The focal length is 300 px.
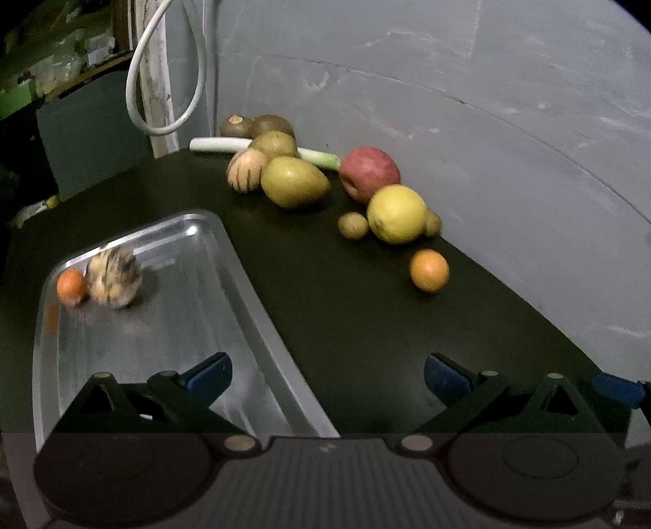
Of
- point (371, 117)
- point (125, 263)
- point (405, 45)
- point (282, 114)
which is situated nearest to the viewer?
point (125, 263)

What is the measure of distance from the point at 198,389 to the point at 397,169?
0.967ft

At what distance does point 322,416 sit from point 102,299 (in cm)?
19.6

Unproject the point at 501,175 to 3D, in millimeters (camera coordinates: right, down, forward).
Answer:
(156, -96, 231)

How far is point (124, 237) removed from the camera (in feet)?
0.829

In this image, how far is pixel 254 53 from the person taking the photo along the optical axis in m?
0.397

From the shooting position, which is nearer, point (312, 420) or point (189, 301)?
point (312, 420)

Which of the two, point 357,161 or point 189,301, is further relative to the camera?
point 357,161

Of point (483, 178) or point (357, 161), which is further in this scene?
point (357, 161)

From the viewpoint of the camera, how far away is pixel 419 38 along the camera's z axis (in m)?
0.212

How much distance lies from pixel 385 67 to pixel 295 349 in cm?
29.2

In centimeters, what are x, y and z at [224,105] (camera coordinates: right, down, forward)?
(-23.4, -38.7, 55.6)

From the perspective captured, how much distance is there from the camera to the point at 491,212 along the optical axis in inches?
10.15

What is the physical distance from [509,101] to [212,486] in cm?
29.5

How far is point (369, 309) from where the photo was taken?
24.2 centimetres

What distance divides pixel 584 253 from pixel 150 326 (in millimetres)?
372

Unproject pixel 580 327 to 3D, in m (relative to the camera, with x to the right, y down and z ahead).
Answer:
(0.248, 0.046, 0.221)

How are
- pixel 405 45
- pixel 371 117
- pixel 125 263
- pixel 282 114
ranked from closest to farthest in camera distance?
1. pixel 125 263
2. pixel 405 45
3. pixel 371 117
4. pixel 282 114

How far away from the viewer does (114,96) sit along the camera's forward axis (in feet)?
2.166

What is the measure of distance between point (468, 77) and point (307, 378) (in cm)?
28.4

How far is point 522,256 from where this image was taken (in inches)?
9.87

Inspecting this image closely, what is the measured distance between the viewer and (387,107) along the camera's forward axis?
0.286m

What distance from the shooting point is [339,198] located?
1.134ft
